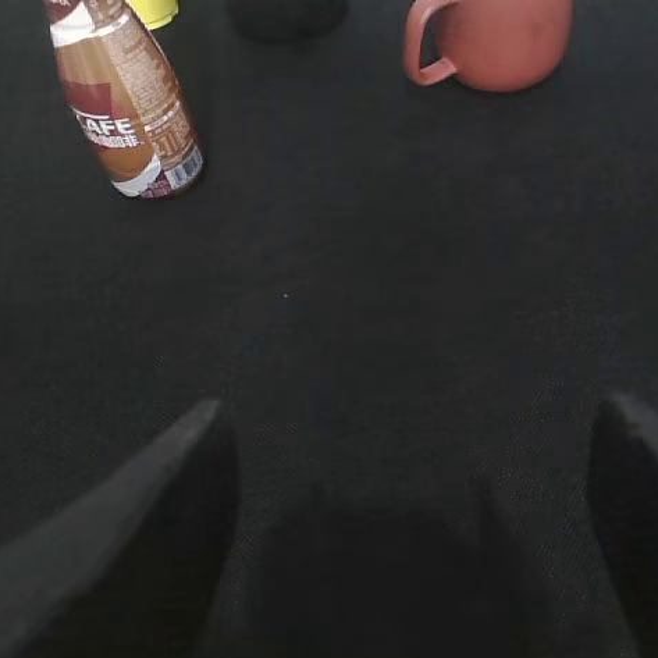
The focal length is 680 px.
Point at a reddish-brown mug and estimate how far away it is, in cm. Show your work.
Position in the image: (501, 45)
Opposite edges: (405, 45), (566, 45)
Apparent span = 566 − 405 = 161 px
True span ≈ 9.3 cm
Distance = focal length × true span / apparent span = 680 × 9.3 / 161 = 39.3 cm
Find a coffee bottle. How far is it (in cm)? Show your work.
Position in the image: (118, 77)
Opposite edges: (74, 114), (170, 66)
Apparent span = √((170 − 74)² + (114 − 66)²) = 107 px
True span ≈ 4.9 cm
Distance = focal length × true span / apparent span = 680 × 4.9 / 107 = 31.1 cm
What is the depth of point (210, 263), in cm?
33.5
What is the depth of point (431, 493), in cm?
25.9
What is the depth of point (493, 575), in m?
0.24
